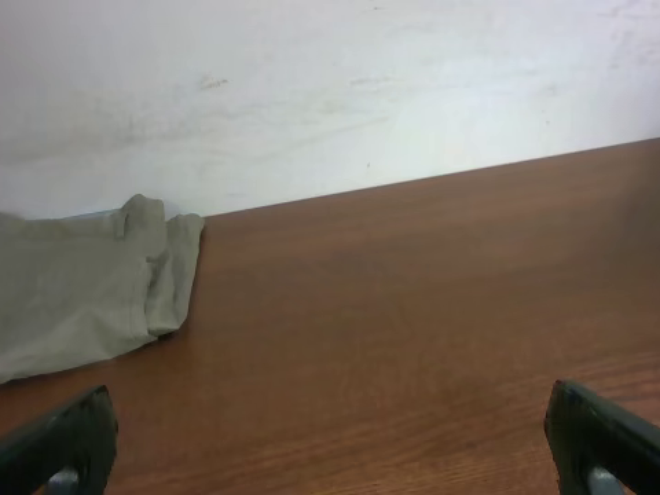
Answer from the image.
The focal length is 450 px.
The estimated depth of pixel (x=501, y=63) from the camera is 22.9 in.
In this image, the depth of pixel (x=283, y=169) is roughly 23.9 in.
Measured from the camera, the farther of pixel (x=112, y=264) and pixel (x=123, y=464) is pixel (x=112, y=264).
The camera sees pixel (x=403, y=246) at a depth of 19.3 in.
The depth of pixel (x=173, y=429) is 12.3 in.
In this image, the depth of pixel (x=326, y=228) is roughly 21.6 in.
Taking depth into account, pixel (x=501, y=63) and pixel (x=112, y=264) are 20.9 in apart.
